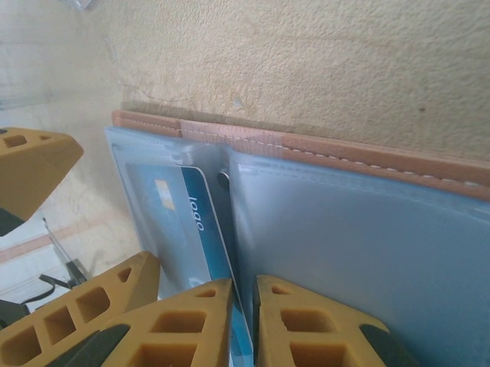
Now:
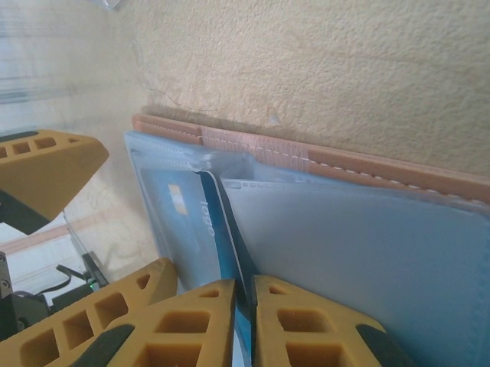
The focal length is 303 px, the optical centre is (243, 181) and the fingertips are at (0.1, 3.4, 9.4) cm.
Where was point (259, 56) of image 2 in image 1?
[220, 44]
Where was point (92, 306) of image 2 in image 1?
[73, 302]
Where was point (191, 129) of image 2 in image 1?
[170, 123]
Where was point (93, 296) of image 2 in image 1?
[73, 291]
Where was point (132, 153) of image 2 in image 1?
[113, 148]
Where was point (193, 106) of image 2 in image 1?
[165, 98]
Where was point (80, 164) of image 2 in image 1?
[54, 162]
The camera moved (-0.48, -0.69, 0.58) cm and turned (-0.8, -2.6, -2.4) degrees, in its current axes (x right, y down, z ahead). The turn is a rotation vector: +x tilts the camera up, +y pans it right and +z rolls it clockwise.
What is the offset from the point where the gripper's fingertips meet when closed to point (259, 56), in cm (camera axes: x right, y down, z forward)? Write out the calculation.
In image 1: (220, 44)
Lens distortion: small
Corrected for the turn = (220, 44) rotated by (0.8, 2.6, 2.4) degrees = (240, 39)
Shift in x = 240 − 259 = -19 px
Pixels from centre = 240 − 243 = -3 px
Depth = (focal length × move right − pixels from centre × move ahead) ÷ shift = (303 × (-0.48) − (-3) × 0.58) ÷ (-19) = (-145.44 − (-1.74)) ÷ (-19) = -143.7 ÷ (-19) = 7.6 cm
Right of the camera = (x − centre x) × depth ÷ focal length = (259 − 243) × 7.6 ÷ 303 = 0.4 cm
Down from the camera = (y − centre y) × depth ÷ focal length = (56 − 181) × 7.6 ÷ 303 = -3.1 cm
Offset = (right, down, depth) − fingertips = (0.4, -3.1, 7.6) − (0.1, 3.4, 9.4) = (0.3, -6.5, -1.8) cm
Would closing now pinch that exact spot? no
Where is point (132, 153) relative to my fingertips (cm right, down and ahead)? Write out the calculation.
In image 1: (113, 148)
Lens distortion: small
Corrected for the turn = (113, 148) rotated by (0.8, 2.6, 2.4) degrees = (130, 139)
Shift in y = 139 − 153 = -14 px
Pixels from centre = 139 − 181 = -42 px
Depth = (focal length × move down − pixels from centre × move ahead) ÷ shift = (303 × (-0.69) − (-42) × 0.58) ÷ (-14) = (-209.07 − (-24.36)) ÷ (-14) = -184.71 ÷ (-14) = 13.2 cm
Right of the camera = (x − centre x) × depth ÷ focal length = (132 − 243) × 13.2 ÷ 303 = -4.8 cm
Down from the camera = (y − centre y) × depth ÷ focal length = (153 − 181) × 13.2 ÷ 303 = -1.2 cm
Offset = (right, down, depth) − fingertips = (-4.8, -1.2, 13.2) − (0.1, 3.4, 9.4) = (-4.9, -4.6, 3.8) cm
Would closing now pinch that exact spot? no
